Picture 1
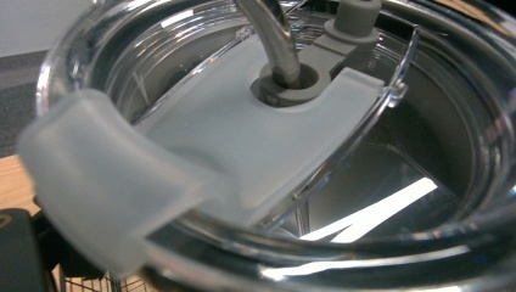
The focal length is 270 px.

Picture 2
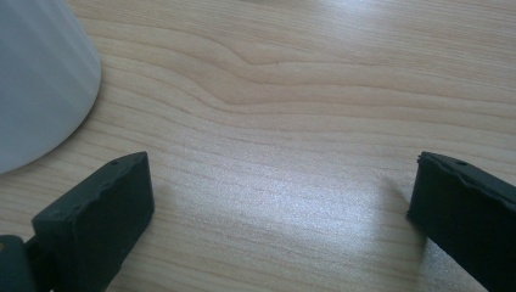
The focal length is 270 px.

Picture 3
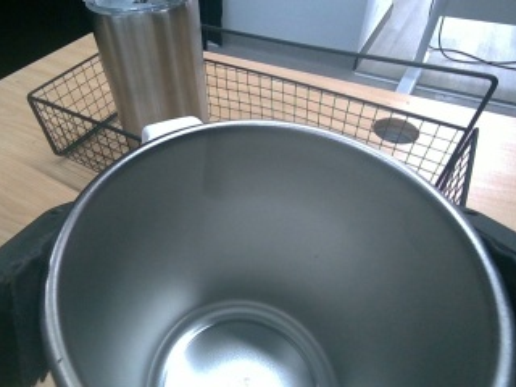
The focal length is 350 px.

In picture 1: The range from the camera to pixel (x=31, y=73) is 4.3 ft.
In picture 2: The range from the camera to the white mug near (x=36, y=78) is 0.3 ft.
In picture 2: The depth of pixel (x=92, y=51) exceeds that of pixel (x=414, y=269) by 0.1 ft.
